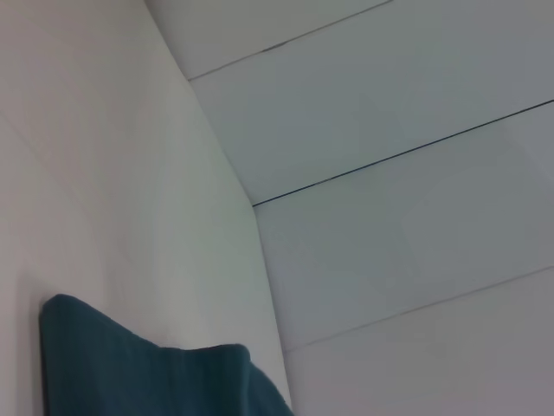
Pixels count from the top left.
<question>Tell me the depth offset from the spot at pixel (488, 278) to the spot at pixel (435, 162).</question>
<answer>200 mm</answer>
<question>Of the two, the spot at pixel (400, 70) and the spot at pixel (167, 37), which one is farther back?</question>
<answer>The spot at pixel (400, 70)</answer>
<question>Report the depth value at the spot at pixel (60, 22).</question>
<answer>483 mm</answer>
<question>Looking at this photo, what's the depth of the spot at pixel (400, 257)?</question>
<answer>1054 mm</answer>
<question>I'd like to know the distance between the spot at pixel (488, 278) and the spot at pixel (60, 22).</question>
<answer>820 mm</answer>
